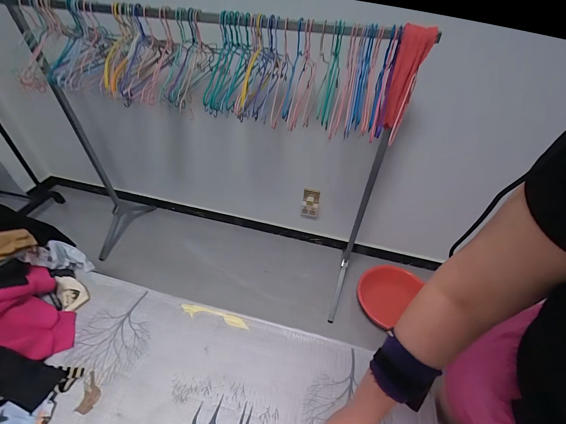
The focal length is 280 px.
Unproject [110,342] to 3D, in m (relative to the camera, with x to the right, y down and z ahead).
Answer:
(-0.447, 0.339, 0.725)

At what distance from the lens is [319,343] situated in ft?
2.485

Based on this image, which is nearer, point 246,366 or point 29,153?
point 246,366

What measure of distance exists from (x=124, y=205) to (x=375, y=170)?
1.420 metres

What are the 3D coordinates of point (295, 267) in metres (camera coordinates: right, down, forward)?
(0.074, 0.322, 1.622)

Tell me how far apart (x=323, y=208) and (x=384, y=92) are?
0.806 meters

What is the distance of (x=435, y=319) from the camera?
0.373 metres

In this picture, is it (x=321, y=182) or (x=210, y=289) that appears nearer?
(x=321, y=182)

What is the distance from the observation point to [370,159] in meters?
1.274

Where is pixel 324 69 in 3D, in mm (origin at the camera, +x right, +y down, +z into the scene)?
(128, -436, 857)

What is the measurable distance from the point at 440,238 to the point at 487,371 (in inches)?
38.86

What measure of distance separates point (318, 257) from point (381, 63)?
3.621 ft

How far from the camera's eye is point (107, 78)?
2.984 feet

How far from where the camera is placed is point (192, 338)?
2.430 ft

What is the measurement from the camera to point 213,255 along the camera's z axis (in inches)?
64.91

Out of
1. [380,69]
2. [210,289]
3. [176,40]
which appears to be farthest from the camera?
[210,289]

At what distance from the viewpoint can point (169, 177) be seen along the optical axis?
1670 millimetres

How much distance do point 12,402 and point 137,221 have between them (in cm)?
114.7

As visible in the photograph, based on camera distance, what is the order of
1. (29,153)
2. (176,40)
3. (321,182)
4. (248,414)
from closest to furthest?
(248,414) < (176,40) < (321,182) < (29,153)

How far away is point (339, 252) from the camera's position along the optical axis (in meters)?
1.618

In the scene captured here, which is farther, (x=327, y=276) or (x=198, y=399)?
(x=327, y=276)

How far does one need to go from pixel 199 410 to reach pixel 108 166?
148.6 centimetres

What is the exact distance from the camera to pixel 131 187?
5.885 feet
